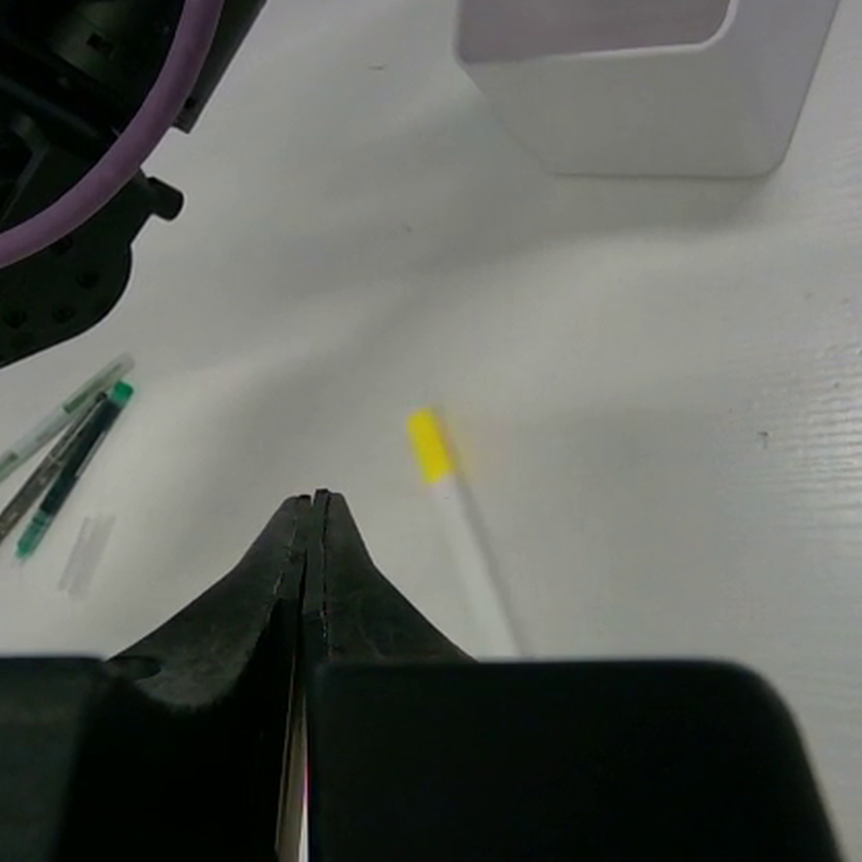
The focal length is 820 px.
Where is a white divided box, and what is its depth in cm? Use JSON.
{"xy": [590, 60], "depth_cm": 23.8}
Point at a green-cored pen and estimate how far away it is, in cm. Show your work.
Pixel: (100, 425)
Opposite edges: (18, 555), (125, 383)
Size in the image = √((125 − 18)² + (555 − 383)²) = 203 px
True size ≈ 11.6 cm
Distance from the camera = focal length × true size ÷ size in the image = 820 × 11.6 ÷ 203 = 46.9 cm
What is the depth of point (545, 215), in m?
0.320
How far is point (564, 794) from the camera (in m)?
0.030
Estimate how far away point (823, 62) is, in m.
0.271
